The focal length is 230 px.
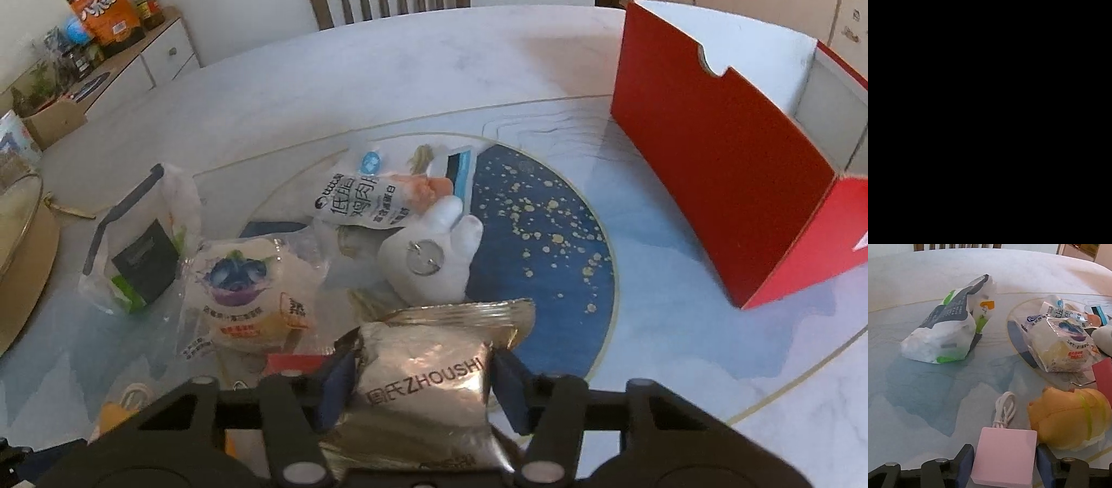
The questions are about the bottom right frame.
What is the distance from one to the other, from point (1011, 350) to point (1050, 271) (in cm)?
34.8

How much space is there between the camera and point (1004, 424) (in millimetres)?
189

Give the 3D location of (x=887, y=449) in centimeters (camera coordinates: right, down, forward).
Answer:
(-8.5, 6.5, 16.4)

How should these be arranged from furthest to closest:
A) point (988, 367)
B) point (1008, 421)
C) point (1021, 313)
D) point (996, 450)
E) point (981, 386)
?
point (1021, 313), point (988, 367), point (981, 386), point (1008, 421), point (996, 450)

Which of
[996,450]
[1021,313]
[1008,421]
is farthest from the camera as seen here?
[1021,313]

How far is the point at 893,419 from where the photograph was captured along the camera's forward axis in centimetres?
18.5

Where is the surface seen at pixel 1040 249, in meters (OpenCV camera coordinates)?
(0.315, -0.773, 1.329)

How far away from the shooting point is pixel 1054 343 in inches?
8.66

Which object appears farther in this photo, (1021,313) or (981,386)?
(1021,313)

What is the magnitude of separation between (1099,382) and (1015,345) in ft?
0.358

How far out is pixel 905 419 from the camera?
0.613ft

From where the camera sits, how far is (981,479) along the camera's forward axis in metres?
0.124

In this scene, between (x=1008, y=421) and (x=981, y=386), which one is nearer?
(x=1008, y=421)

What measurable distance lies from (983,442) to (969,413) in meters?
0.058

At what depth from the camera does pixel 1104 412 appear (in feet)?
0.520

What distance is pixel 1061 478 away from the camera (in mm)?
87

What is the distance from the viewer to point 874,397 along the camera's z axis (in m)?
0.199

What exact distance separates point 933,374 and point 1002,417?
0.279 feet

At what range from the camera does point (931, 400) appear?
20.5cm

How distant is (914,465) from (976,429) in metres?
0.060

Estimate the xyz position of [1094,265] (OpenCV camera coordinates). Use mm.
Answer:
(359, -370, 690)

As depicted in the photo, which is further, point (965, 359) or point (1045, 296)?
point (1045, 296)

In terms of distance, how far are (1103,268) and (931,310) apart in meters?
0.653
